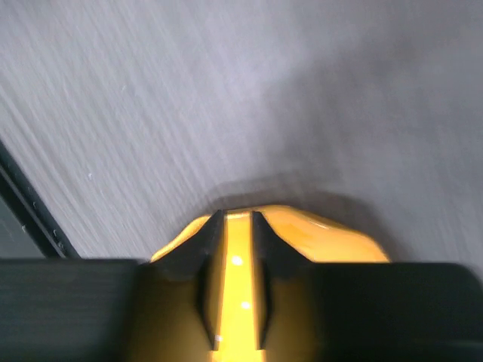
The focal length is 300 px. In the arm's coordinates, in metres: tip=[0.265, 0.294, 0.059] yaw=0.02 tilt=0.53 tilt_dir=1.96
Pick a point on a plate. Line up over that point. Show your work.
Plate: at (238, 286)
Spot straight below the gripper: (253, 182)
Error right in the image ~ -0.009 m
Error up in the image ~ -0.083 m
Image right, in the arm's axes = (cos(yaw), sin(yaw)) = (cos(0.02), sin(0.02)) = (1.000, 0.020)
Image up, in the arm's axes = (-sin(yaw), cos(yaw)) = (-0.020, 1.000)
Move = error right * image right + error up * image up = -0.009 * (1.000, 0.020) + (-0.083) * (-0.020, 1.000) = (-0.007, -0.083) m
Target = tip + move = (0.265, 0.294) + (-0.007, -0.083) = (0.258, 0.211) m
Length of the move = sqrt((-0.007)**2 + (-0.083)**2) = 0.083 m
Lined up before moving (within 0.02 m)? 0.083 >= 0.02, so no
